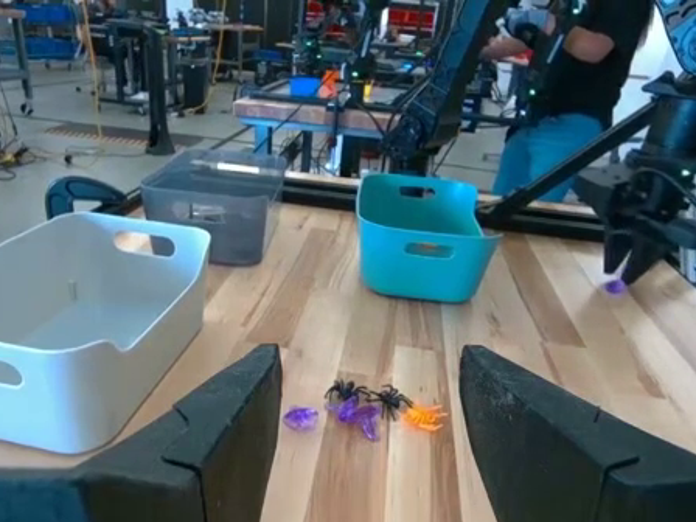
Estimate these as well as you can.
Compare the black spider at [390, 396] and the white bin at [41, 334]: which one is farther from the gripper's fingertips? the white bin
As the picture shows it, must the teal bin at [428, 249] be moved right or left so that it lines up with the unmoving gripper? left
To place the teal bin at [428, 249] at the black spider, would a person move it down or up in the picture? down
